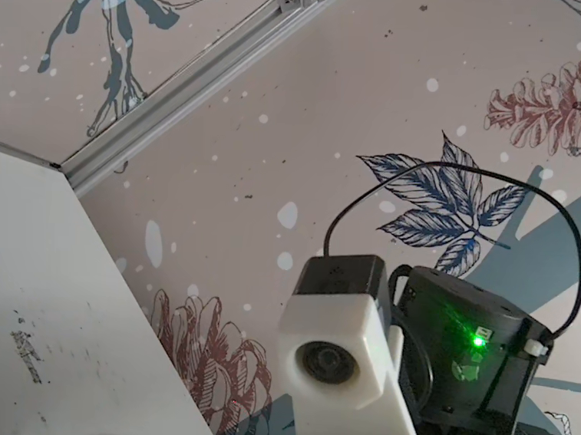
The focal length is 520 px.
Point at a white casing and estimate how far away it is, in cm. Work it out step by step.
Position in the image: (352, 420)
Edges: (293, 397), (397, 378)
Apparent span = √((397 − 293)² + (397 − 378)²) = 106 px
Actual span ≈ 3.7 cm
Depth = focal length × actual span ÷ apparent span = 520 × 3.7 ÷ 106 = 18.2 cm
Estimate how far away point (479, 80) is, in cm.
68.8
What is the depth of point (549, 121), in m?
0.67
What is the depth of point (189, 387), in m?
0.78
